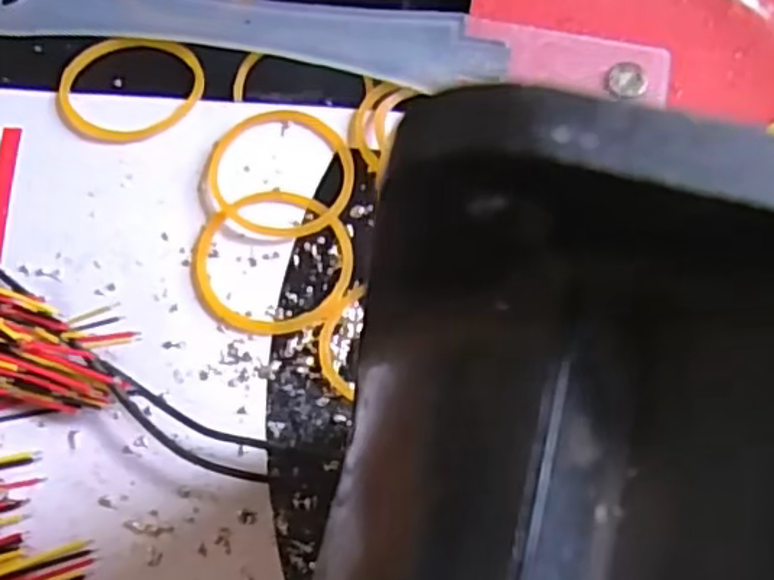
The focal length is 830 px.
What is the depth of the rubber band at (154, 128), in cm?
17.7
